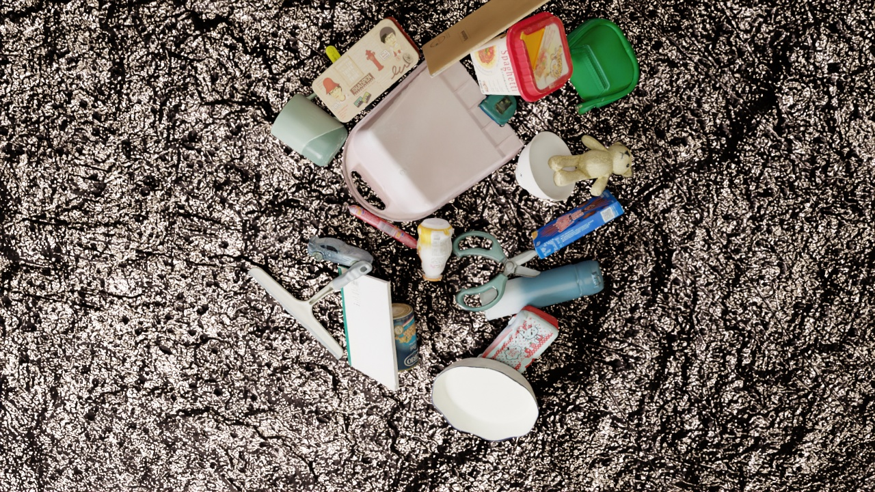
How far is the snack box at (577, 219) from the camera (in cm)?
108.0
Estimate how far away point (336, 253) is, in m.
1.12
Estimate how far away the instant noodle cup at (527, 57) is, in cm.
97.4
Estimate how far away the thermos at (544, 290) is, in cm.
113.1
